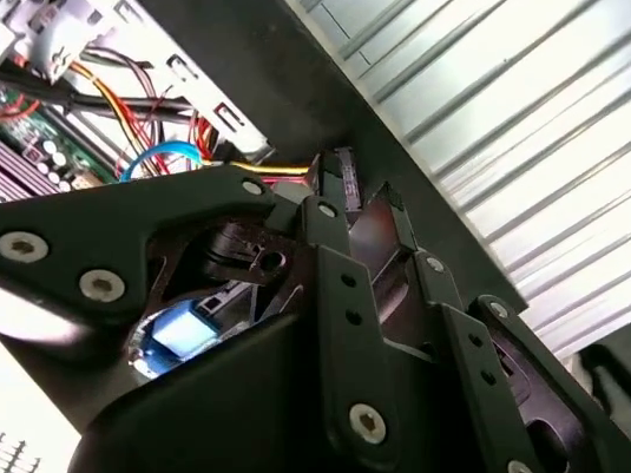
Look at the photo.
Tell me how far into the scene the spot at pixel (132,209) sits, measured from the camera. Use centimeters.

Roughly 8.7 centimeters

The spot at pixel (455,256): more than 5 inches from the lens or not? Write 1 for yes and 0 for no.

1

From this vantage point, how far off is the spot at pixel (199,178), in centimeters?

Roughly 10.6 centimeters

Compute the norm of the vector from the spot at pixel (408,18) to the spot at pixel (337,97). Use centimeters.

Roughly 18.5 centimeters

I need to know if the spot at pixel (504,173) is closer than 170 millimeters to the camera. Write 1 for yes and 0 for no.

0

